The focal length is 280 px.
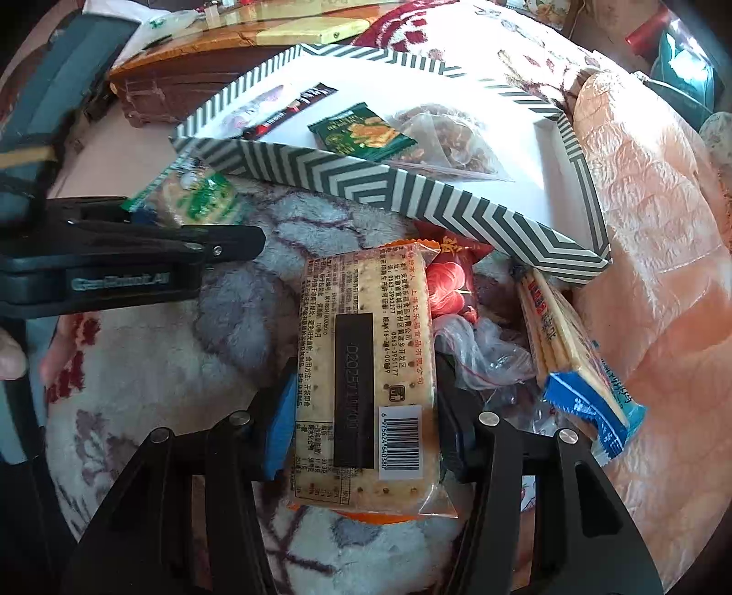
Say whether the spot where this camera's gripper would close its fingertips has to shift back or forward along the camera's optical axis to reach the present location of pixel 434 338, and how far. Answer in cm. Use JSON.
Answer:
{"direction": "back", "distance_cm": 2.3}

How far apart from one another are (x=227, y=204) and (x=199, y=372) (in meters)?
0.10

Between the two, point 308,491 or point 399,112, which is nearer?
point 308,491

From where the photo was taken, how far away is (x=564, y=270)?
14.3 cm

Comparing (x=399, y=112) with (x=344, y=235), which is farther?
(x=399, y=112)

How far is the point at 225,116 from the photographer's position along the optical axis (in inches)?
7.74

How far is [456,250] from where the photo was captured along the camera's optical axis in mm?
132

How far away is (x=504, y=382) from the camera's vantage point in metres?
0.09

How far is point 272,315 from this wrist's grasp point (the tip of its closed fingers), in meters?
0.06

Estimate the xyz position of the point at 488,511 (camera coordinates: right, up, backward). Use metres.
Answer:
(0.027, -0.045, -0.043)

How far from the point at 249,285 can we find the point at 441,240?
105mm

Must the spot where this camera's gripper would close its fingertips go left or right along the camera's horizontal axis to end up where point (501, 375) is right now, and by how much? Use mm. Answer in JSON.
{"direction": "right", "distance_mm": 50}

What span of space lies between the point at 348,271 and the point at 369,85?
9.48 inches

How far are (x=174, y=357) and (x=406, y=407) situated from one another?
13.0 cm

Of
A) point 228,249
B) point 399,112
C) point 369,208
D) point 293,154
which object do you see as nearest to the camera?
point 228,249

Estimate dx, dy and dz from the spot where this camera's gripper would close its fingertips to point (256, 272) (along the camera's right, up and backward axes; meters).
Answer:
(-0.061, 0.052, -0.022)

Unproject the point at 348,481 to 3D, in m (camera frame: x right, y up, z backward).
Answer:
(-0.005, -0.062, -0.082)

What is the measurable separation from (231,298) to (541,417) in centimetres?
16.6

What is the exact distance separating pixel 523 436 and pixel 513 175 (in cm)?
20.1

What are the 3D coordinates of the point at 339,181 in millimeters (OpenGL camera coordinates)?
(-14, 69, -154)

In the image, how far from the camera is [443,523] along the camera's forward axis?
0.12m

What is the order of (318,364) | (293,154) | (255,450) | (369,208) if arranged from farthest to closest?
1. (369,208)
2. (293,154)
3. (318,364)
4. (255,450)

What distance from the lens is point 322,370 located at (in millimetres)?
102

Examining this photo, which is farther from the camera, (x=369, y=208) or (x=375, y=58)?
(x=375, y=58)

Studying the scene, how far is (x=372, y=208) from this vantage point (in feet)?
0.56

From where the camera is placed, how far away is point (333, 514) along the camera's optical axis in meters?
0.11

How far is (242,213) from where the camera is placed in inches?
6.46
